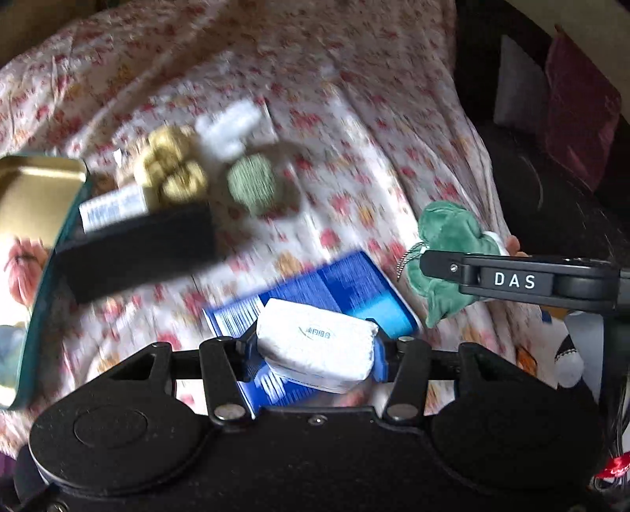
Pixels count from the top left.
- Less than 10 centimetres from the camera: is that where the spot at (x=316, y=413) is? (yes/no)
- yes
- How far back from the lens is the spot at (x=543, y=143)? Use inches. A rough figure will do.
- 34 inches
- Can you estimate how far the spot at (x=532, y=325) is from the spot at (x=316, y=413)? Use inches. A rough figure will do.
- 23 inches
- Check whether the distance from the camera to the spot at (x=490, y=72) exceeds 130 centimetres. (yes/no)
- no
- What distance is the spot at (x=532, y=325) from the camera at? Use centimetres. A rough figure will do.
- 46 centimetres
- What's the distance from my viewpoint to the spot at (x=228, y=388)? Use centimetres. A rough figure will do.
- 7 centimetres
